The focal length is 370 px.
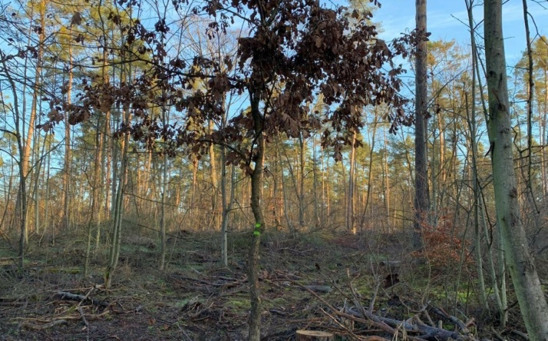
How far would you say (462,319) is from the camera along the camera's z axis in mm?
4336

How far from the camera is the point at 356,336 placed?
3.47m

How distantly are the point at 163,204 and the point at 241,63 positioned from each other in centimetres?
565

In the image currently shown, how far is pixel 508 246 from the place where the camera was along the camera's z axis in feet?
6.67

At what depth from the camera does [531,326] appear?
1970 mm

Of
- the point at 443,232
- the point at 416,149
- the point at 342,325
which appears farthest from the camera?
the point at 416,149

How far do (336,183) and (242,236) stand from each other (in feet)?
85.3

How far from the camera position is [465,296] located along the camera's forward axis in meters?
5.46

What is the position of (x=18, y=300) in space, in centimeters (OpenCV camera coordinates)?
(-368, 188, 537)

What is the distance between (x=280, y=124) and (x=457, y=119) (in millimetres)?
3140

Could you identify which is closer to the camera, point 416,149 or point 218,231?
point 416,149

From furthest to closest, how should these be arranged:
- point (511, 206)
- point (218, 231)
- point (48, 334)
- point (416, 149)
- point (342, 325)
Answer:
point (218, 231)
point (416, 149)
point (48, 334)
point (342, 325)
point (511, 206)

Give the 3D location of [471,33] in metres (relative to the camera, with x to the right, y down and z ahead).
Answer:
(1.87, -1.30, 3.52)

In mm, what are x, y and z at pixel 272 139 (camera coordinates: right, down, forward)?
(-19, -311, 3721)

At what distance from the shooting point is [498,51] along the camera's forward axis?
6.90 ft

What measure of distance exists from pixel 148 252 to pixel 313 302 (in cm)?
552

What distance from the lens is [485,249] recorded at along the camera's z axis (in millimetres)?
5836

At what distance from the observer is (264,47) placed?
110 inches

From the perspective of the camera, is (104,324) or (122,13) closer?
(104,324)

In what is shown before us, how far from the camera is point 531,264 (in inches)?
79.0

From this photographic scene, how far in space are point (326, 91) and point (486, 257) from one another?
189 inches

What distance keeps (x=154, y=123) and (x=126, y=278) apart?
423 cm

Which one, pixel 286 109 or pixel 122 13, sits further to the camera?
pixel 122 13
